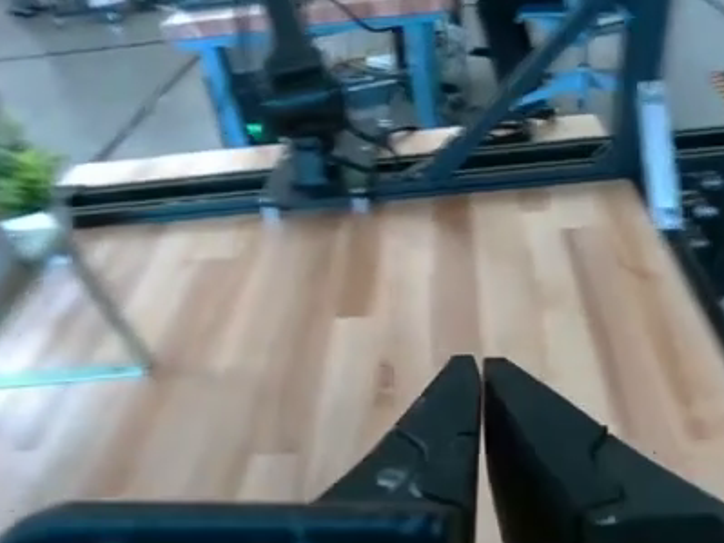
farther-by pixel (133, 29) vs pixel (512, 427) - 466 cm
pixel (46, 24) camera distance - 508 cm
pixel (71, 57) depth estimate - 465 cm
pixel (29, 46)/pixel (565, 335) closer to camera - Pixel (565, 335)
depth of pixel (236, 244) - 69 cm
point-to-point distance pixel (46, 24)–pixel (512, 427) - 597 cm
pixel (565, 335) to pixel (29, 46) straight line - 528 cm
